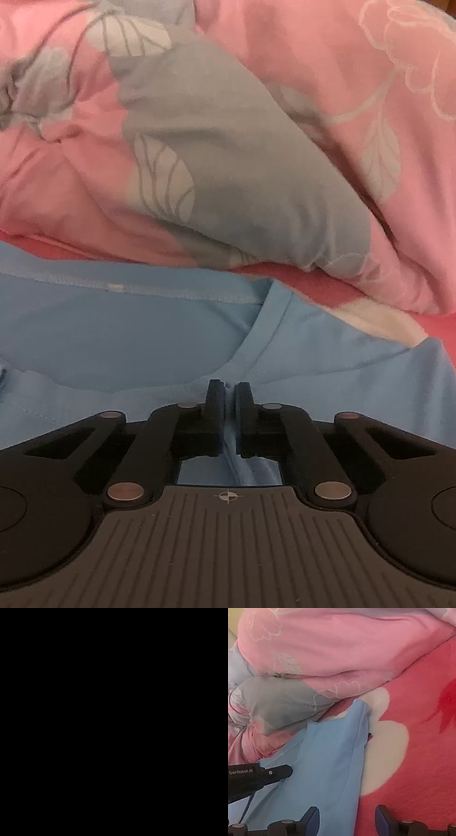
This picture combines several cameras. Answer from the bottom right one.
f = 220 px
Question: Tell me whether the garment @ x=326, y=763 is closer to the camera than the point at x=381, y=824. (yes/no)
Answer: no

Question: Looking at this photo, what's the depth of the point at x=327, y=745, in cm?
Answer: That's 28.0 centimetres.

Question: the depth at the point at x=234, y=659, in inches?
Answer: 17.5 inches or so.

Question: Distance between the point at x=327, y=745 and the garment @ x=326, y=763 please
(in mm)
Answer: They're about 38 millimetres apart.

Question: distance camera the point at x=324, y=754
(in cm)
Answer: That's 26.6 centimetres.

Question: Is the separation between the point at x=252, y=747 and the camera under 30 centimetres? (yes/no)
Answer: no

